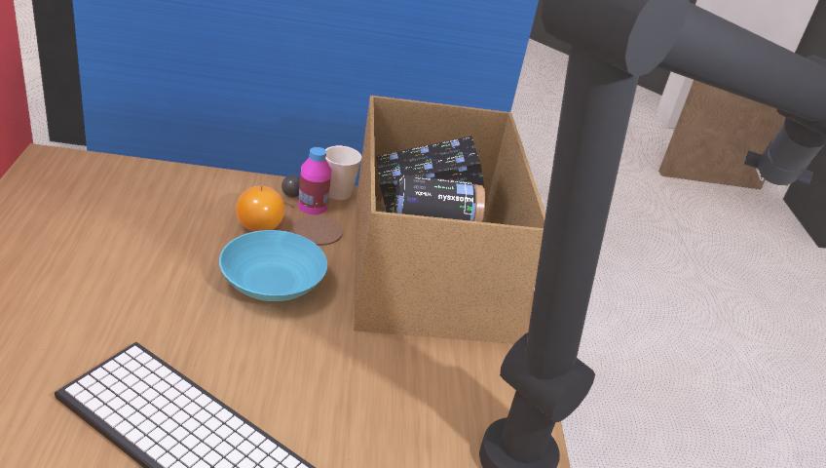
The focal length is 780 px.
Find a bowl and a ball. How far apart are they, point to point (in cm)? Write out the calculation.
Bowl: at (273, 264), depth ≈ 129.7 cm
Ball: at (291, 185), depth ≈ 145.1 cm
Difference in the image plane ≈ 14.1 cm
Depth difference = 145.1 - 129.7 = 15.4 cm
Distance = √(difference in the image plane² + depth difference²) = √(14.1² + 15.4²) = 20.9 cm
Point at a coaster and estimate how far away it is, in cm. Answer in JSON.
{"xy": [319, 229], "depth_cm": 140.0}
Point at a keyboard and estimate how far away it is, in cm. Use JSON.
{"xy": [168, 417], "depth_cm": 99.4}
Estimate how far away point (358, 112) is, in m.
1.82
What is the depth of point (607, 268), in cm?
262.4
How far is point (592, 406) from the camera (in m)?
2.08
